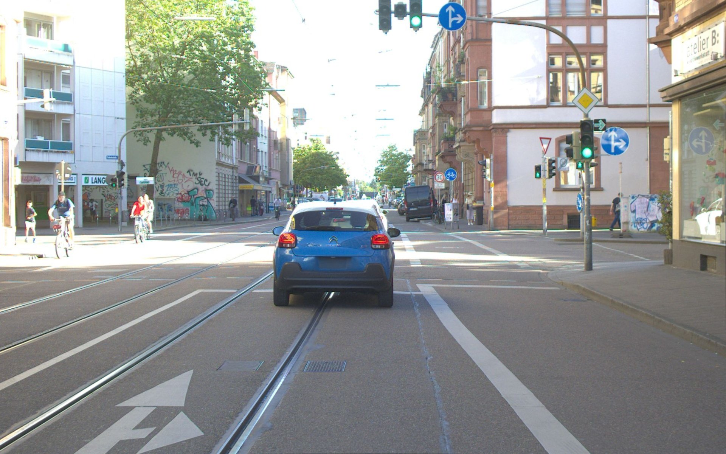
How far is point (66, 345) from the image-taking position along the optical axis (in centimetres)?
1333

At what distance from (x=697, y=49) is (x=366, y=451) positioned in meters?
18.0

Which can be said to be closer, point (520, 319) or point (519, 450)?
point (519, 450)

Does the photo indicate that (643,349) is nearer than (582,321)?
Yes

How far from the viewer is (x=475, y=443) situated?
26.5 feet

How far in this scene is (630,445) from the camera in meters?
8.10

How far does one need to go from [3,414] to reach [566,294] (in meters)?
13.4

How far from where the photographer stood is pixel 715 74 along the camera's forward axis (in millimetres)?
22214

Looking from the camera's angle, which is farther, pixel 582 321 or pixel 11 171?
pixel 11 171

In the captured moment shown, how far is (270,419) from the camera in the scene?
29.1 feet

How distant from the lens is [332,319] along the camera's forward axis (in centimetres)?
1607

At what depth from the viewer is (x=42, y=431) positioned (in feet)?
28.4

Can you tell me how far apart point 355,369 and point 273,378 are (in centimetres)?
86

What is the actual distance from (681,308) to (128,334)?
714 cm

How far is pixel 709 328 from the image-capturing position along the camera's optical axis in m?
14.6

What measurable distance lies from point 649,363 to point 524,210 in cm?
4761

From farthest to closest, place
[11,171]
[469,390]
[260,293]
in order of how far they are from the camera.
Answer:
1. [11,171]
2. [260,293]
3. [469,390]

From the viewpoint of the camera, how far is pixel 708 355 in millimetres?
12995

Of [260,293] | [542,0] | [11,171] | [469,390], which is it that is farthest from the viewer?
[542,0]

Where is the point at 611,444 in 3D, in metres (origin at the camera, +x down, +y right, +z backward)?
(1.38, 1.57, -8.09)

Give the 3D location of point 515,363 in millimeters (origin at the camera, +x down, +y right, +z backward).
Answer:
(1301, 1439, -12042)

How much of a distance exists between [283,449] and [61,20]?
69.3m

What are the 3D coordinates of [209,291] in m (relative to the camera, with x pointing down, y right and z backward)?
(1.09, -2.42, -20.68)
